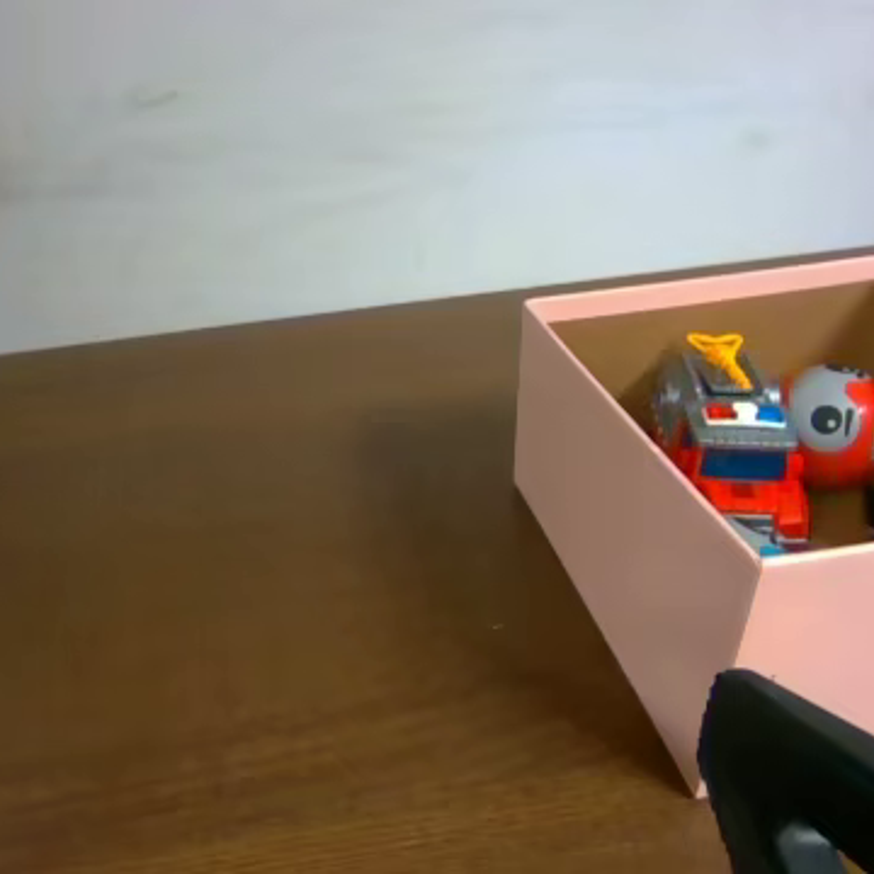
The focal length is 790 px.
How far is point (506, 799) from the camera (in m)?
0.265
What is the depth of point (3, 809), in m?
0.277
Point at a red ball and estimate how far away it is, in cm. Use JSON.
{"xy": [843, 413], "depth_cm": 35.6}
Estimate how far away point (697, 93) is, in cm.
57.5
